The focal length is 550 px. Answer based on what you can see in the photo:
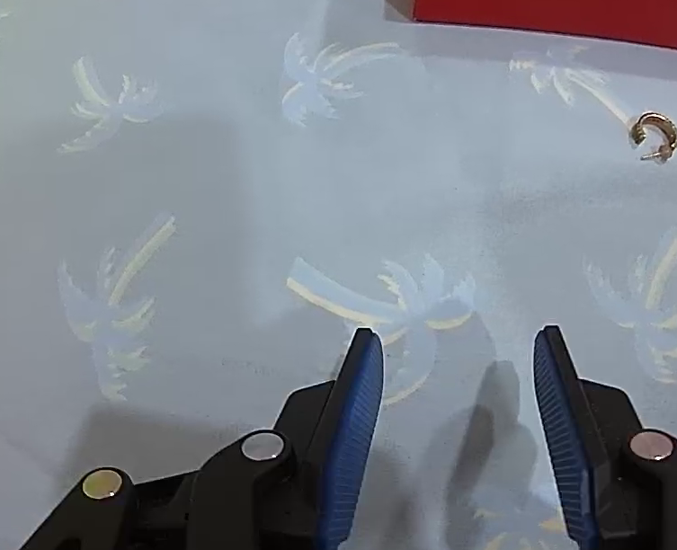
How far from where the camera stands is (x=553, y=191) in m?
0.16

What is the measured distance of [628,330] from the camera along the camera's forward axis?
0.476 ft

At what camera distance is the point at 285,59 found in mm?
190

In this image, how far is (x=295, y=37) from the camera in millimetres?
195

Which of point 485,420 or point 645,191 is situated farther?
point 645,191

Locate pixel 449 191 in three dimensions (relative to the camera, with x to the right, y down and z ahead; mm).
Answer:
(34, -25, 166)

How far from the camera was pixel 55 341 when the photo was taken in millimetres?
149

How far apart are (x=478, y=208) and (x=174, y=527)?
0.13 meters

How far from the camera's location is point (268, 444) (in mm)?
87

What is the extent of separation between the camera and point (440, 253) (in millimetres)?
157

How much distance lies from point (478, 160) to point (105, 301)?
124 mm

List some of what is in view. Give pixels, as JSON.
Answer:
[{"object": "gold hoop earring", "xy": [654, 136]}]

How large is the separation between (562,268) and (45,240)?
0.531 feet

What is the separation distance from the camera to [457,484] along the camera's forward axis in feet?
0.43

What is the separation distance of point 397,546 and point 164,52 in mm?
183

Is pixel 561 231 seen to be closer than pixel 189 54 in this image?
Yes

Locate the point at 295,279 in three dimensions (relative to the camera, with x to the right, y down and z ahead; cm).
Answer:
(-1.2, 0.2, 15.6)

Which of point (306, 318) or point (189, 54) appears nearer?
point (306, 318)
